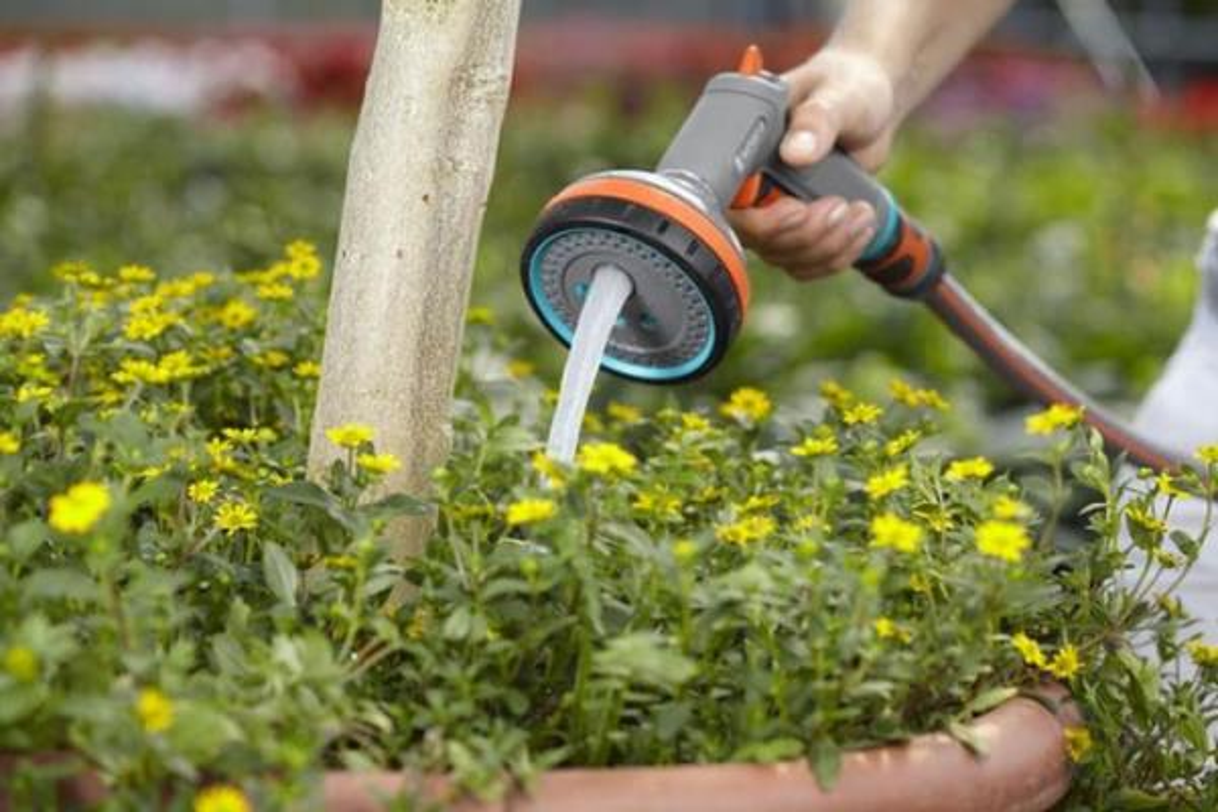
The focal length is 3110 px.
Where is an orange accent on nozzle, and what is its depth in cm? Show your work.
Location: (670, 212)
Opposite edges: (583, 179), (748, 273)
Size in the image = √((748 − 583)² + (273 − 179)²) = 190 px
Real size ≈ 7.8 cm
Depth = focal length × real size / size in the image = 3110 × 7.8 / 190 = 127.7 cm
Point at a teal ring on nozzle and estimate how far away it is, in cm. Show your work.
Location: (884, 232)
Opposite edges: (871, 260), (896, 201)
Size in the image = √((896 − 871)² + (260 − 201)²) = 64 px
Real size ≈ 3.2 cm
Depth = focal length × real size / size in the image = 3110 × 3.2 / 64 = 155.5 cm
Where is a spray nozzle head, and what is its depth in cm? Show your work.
Location: (654, 266)
Opposite edges: (549, 206), (731, 337)
Size in the image = √((731 − 549)² + (337 − 206)²) = 224 px
Real size ≈ 9.4 cm
Depth = focal length × real size / size in the image = 3110 × 9.4 / 224 = 130.5 cm
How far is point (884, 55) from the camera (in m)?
1.590
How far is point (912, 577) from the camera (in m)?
1.223
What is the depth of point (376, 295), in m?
1.300
